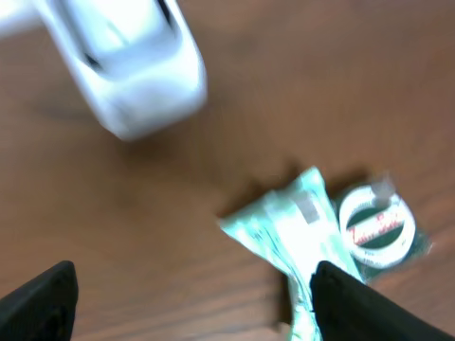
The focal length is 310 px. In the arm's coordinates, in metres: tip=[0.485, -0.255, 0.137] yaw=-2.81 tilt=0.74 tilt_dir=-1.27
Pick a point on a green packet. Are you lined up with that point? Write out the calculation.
Green packet: pixel (386, 241)
Spot straight below the gripper: (183, 268)
Gap right in the image ≈ 0.139 m
Gap up in the image ≈ 0.020 m
Image right, in the arm's axes = (cos(yaw), sin(yaw)) = (cos(-2.81), sin(-2.81)) = (-0.946, -0.326)
Image up, in the arm's axes = (-sin(yaw), cos(yaw)) = (0.326, -0.946)
Move = gap right · image right + gap up · image up = 0.139 · (-0.946, -0.326) + 0.020 · (0.326, -0.946) = (-0.125, -0.064) m
New position = tip + move = (0.485, -0.255) + (-0.125, -0.064) = (0.360, -0.319) m
Length of the move = √((-0.125)² + (-0.064)²) = 0.140 m
Lined up (within 0.02 m)? 0.140 ≥ 0.02, so no
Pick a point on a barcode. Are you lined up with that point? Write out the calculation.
Barcode: pixel (301, 198)
Spot straight below the gripper: (183, 268)
Gap right in the image ≈ 0.078 m
Gap up in the image ≈ 0.046 m
Image right, in the arm's axes = (cos(yaw), sin(yaw)) = (cos(-2.81), sin(-2.81)) = (-0.946, -0.326)
Image up, in the arm's axes = (-sin(yaw), cos(yaw)) = (0.326, -0.946)
Move = gap right · image right + gap up · image up = 0.078 · (-0.946, -0.326) + 0.046 · (0.326, -0.946) = (-0.059, -0.069) m
New position = tip + move = (0.485, -0.255) + (-0.059, -0.069) = (0.426, -0.324) m
Length of the move = √((-0.059)² + (-0.069)²) = 0.091 m
Lined up (within 0.02 m)? 0.091 ≥ 0.02, so no
